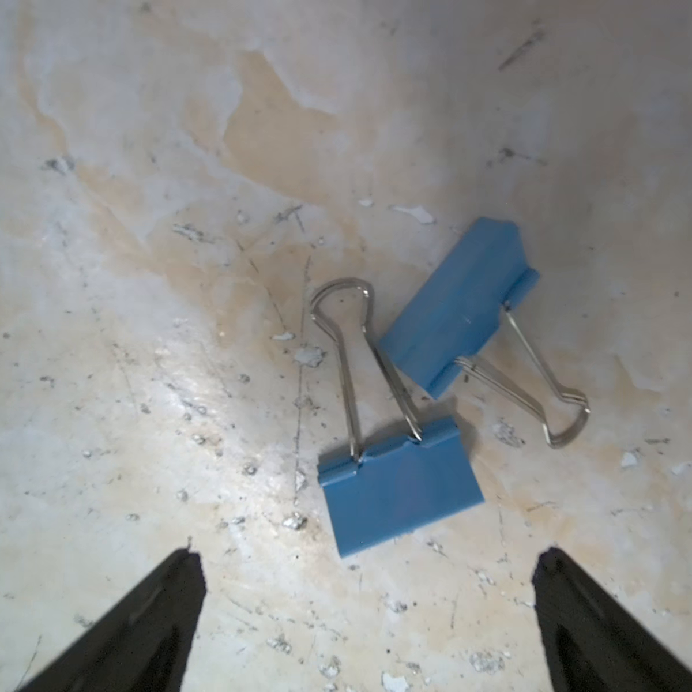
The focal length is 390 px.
**What's the distance from my viewpoint to the blue binder clip near (482, 279)?
Options: 5.5cm | 17.1cm | 11.7cm | 8.0cm**
11.7cm

**How much lateral travel brings the tool tip in line with the blue binder clip near (482, 279)?
Options: right by 3.2cm | left by 3.2cm**
right by 3.2cm

